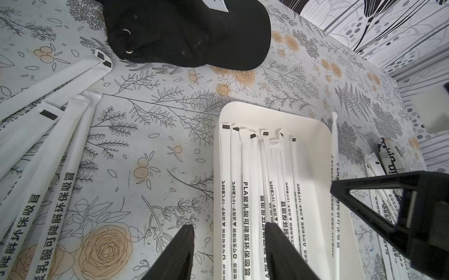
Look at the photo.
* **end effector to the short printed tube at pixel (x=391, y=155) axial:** 22 cm
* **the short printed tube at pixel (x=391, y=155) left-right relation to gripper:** Right
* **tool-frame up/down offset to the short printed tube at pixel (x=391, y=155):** Down by 9 cm
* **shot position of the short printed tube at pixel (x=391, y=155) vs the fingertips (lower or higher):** Higher
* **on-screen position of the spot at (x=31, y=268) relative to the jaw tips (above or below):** Below
